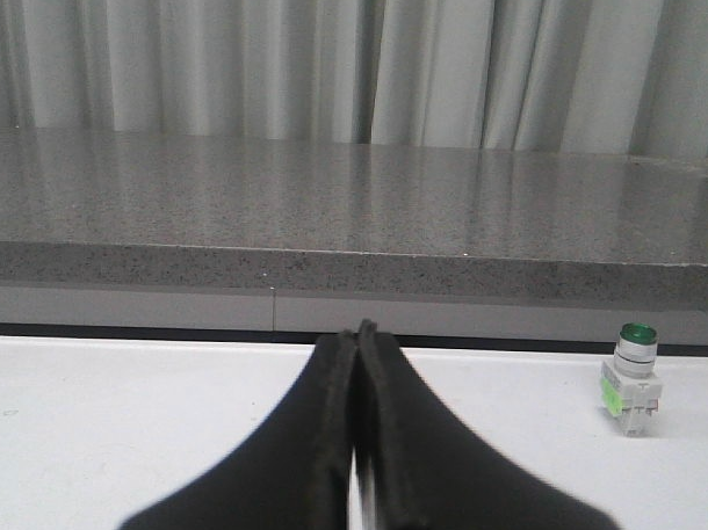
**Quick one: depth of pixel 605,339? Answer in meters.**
~0.551 m

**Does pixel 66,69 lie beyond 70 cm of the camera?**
yes

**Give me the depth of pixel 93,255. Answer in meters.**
~0.511 m

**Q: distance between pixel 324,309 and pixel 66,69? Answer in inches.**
~32.8 in

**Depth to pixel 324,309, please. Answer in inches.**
~21.6 in

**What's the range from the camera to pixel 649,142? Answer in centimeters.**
~116.0 cm

